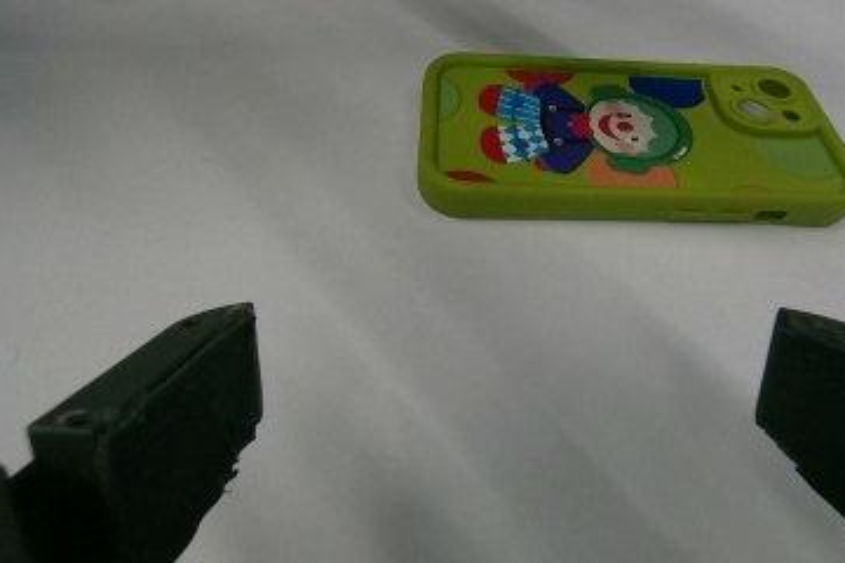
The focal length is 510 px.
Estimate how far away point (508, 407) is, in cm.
13.6
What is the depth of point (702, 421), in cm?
13.5
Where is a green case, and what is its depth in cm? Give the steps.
Location: (562, 137)
Edge pixels: (421, 134), (844, 143)
Size in the image = sqrt((844 - 421)^2 + (143 - 134)^2) = 423 px
Actual size: about 15.0 cm
Distance from the camera = focal length * actual size / size in the image = 510 * 15.0 / 423 = 18.1 cm
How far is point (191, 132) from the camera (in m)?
0.192
